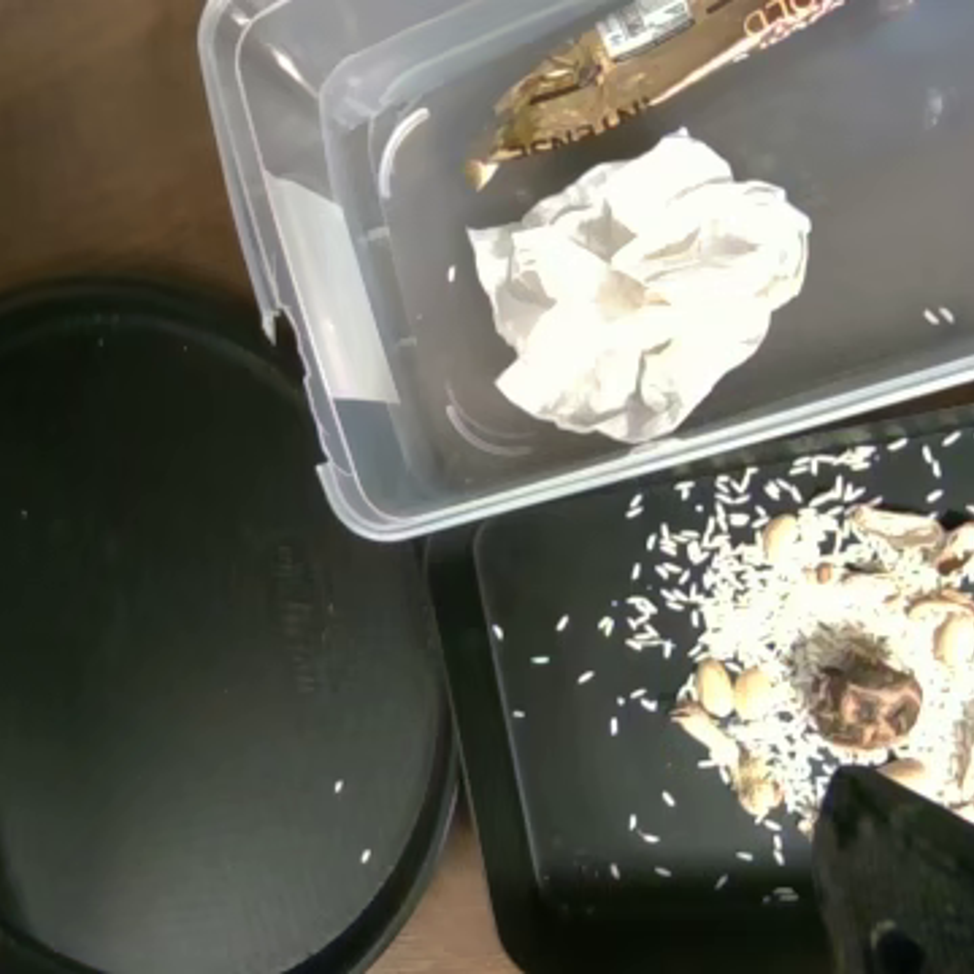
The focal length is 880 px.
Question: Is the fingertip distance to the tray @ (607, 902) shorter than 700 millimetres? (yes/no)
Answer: yes

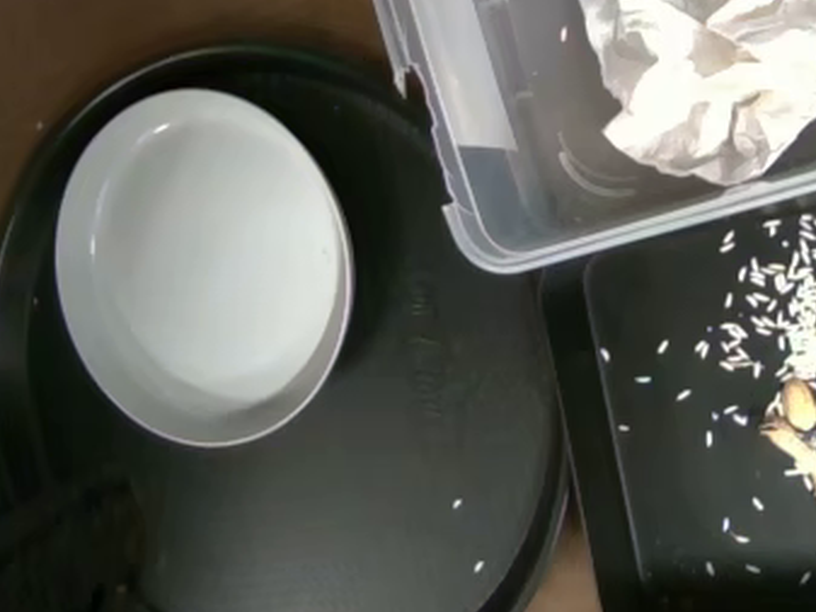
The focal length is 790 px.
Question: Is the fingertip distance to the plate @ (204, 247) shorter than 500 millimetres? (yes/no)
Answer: yes

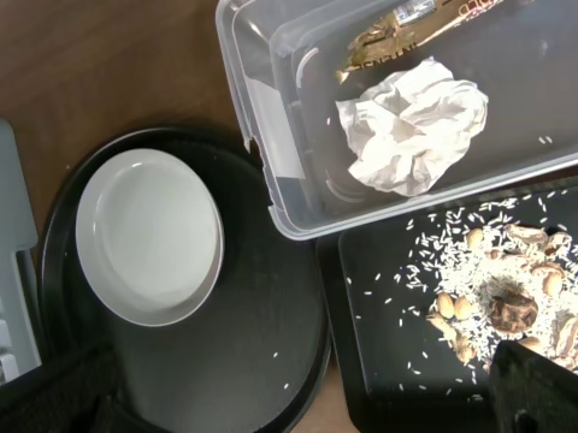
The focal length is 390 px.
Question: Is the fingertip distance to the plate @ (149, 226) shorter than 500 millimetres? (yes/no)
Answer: yes

